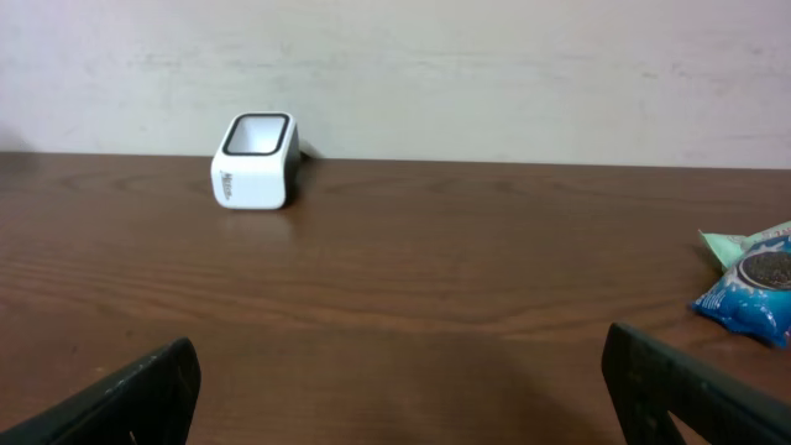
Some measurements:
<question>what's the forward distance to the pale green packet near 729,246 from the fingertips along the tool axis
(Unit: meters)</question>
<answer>Close to 0.260 meters.</answer>
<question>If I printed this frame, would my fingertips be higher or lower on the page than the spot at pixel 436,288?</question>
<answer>The fingertips are lower in the frame.</answer>
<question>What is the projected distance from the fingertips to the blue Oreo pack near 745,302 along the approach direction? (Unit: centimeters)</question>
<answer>Close to 18.6 centimeters.</answer>
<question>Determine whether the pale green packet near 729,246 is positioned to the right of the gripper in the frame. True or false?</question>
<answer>true</answer>
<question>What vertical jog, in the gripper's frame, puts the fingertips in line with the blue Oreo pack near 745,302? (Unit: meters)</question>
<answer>In the gripper's frame, the vertical correction needed to align with the blue Oreo pack near 745,302 is 0.116 meters down.</answer>
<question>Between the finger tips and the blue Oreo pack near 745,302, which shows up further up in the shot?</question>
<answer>The blue Oreo pack near 745,302 is further up in the shot.</answer>
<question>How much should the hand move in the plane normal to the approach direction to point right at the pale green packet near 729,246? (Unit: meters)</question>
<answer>You'd move 0.316 meters to the right and 0.106 meters down.</answer>
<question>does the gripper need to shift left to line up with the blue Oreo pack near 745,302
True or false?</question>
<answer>false</answer>
